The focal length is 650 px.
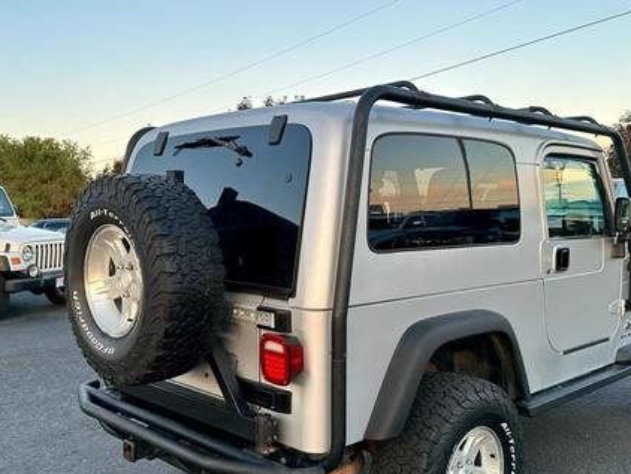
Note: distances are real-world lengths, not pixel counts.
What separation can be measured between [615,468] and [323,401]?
2284 millimetres

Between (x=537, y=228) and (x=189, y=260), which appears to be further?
(x=537, y=228)

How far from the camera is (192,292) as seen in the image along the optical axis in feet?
7.68

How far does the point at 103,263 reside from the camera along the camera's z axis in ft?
9.31

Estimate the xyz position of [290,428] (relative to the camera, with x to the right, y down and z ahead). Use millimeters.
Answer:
(-93, 719, 2427)

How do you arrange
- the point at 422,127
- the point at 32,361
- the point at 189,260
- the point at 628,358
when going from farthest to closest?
1. the point at 32,361
2. the point at 628,358
3. the point at 422,127
4. the point at 189,260

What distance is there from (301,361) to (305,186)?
2.16ft

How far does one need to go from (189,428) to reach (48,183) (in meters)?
49.1

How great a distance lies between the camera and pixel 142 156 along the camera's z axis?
3.44m

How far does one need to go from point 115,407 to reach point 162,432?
0.40 m

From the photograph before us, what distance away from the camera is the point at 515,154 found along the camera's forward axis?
3.24 metres

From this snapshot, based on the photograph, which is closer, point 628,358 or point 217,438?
point 217,438

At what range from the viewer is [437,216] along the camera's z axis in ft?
9.33

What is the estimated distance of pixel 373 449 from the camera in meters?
2.69

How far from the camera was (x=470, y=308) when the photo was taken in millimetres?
2878

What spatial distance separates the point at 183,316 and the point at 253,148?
82 cm

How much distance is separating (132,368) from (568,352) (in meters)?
2.28

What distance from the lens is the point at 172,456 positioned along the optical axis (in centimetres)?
278

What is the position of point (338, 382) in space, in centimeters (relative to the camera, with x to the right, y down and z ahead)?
(8, 53, 235)

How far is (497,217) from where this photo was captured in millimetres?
3098

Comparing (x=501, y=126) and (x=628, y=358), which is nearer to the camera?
(x=501, y=126)

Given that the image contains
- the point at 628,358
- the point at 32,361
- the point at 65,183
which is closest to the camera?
the point at 628,358

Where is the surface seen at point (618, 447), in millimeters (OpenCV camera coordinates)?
(1886, 1313, 4010)
